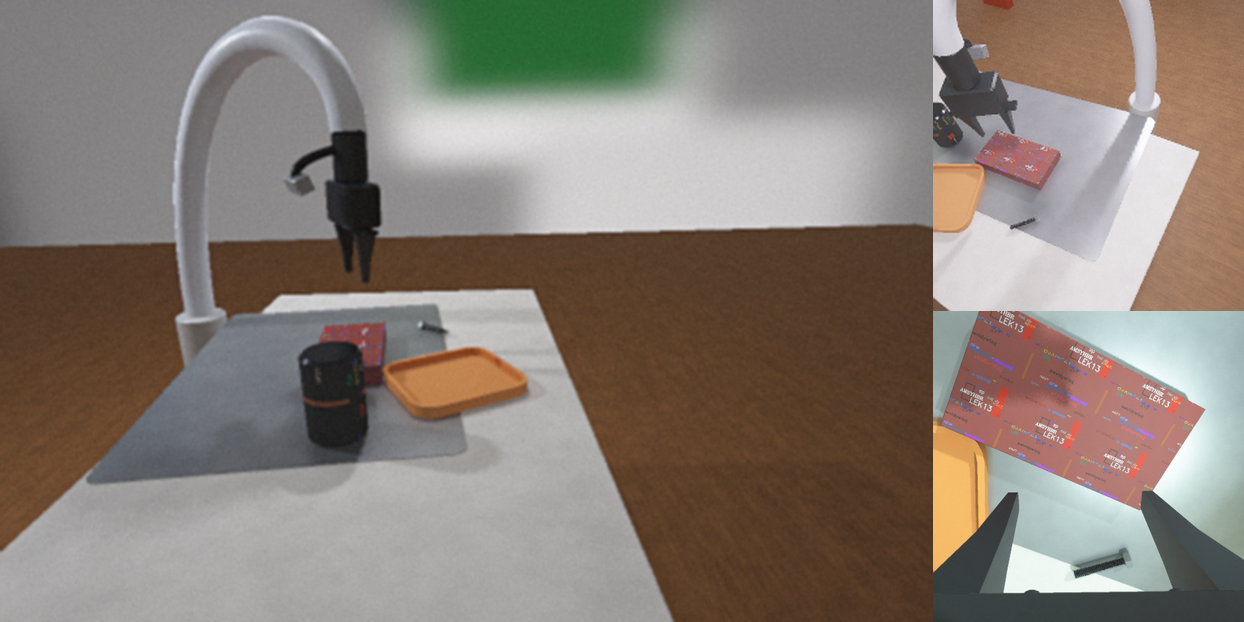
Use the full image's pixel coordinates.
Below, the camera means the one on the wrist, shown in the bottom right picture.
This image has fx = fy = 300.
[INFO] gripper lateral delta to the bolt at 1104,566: right 40 millimeters
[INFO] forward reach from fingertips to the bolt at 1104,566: 125 millimeters
